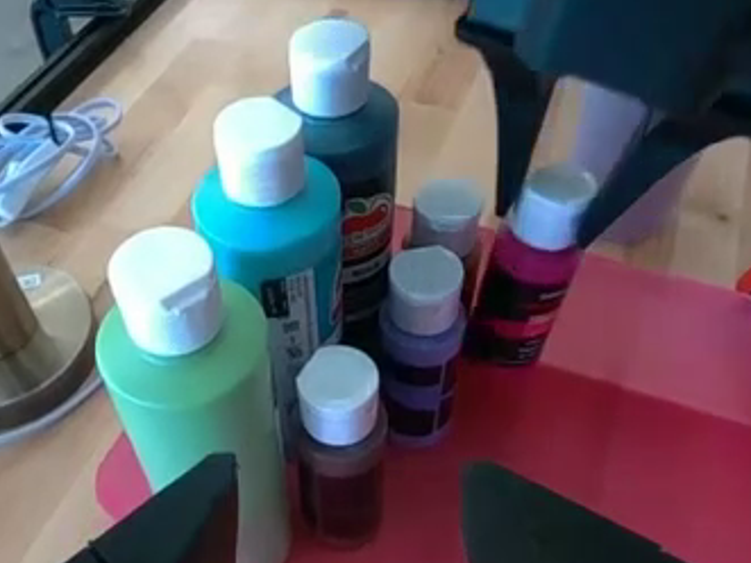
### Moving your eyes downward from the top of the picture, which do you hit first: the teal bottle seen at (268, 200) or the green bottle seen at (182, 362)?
The teal bottle

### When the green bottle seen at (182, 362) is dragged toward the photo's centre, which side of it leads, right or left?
Right

